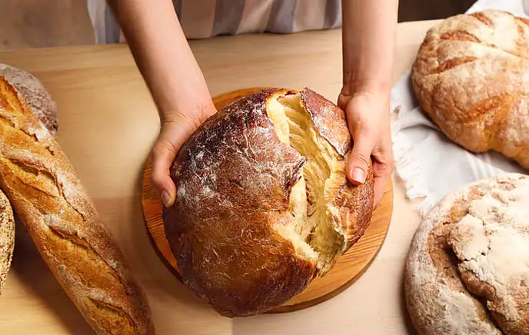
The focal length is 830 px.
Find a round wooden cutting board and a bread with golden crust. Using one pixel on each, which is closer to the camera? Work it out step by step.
Round wooden cutting board: pixel (317, 286), depth ≈ 101.7 cm
Bread with golden crust: pixel (265, 200), depth ≈ 85.1 cm
Depths: 85.1 < 101.7
Closer to the camera: bread with golden crust
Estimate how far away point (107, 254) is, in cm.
97.1
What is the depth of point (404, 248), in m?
1.07
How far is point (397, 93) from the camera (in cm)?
117.2
